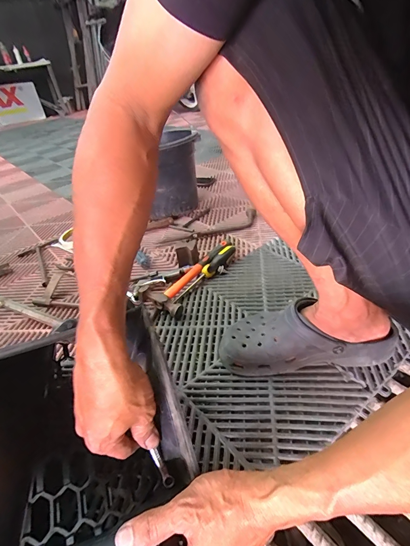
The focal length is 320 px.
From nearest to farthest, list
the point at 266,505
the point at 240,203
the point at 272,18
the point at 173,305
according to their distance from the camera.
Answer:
the point at 272,18, the point at 266,505, the point at 173,305, the point at 240,203

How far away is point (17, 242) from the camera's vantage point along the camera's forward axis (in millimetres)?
1105

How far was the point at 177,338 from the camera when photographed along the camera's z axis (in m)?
0.59

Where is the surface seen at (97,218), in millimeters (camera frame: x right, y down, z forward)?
(-96, -48, 281)

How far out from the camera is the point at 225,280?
71.9 cm

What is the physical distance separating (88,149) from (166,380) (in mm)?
243

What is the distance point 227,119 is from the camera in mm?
287

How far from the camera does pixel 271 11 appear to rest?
0.23 meters

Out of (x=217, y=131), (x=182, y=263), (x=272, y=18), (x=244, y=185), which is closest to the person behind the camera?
(x=272, y=18)

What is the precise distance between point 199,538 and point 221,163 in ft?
4.91

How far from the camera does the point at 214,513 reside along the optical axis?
264 millimetres

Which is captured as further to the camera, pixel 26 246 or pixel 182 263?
pixel 26 246

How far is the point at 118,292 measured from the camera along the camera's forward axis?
29.6cm

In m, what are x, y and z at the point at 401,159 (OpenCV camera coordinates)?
(0.159, -0.092, 0.256)

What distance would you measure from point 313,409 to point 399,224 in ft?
0.93

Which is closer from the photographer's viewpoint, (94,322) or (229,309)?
(94,322)

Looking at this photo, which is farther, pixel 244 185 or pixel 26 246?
pixel 26 246

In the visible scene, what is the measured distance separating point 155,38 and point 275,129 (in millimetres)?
116

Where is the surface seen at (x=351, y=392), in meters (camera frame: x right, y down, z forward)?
(0.211, 0.171, 0.455)

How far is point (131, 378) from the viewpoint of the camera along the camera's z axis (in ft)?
0.97

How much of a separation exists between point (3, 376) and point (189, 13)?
466mm

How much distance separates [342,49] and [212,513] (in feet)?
1.26

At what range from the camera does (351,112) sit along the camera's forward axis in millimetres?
253
